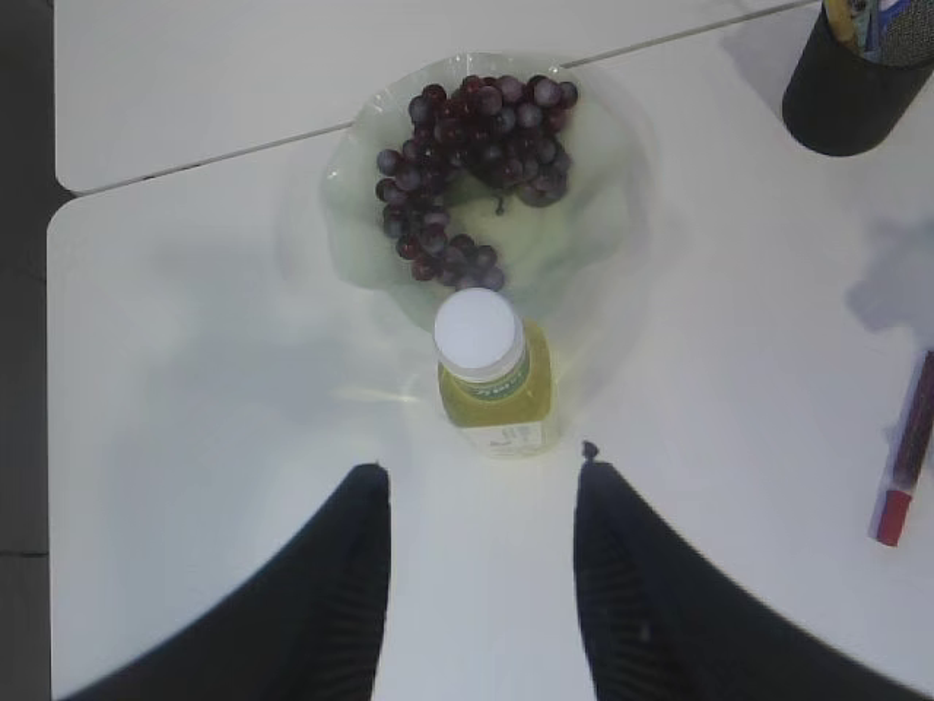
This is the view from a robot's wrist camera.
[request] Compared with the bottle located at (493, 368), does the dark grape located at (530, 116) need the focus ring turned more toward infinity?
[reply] yes
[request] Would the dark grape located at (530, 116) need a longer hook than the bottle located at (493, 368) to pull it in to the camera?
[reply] yes
